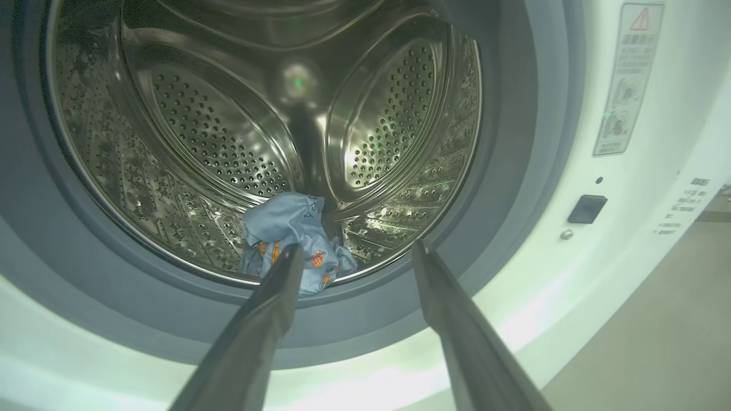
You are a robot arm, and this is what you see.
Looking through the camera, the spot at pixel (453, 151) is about seventeen inches away.
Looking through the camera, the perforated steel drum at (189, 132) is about eighteen inches away.
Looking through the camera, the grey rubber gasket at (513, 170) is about seven inches away.
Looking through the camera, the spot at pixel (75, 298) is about six inches away.
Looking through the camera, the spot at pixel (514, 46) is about five inches away.
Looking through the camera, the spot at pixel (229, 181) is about twenty inches away.
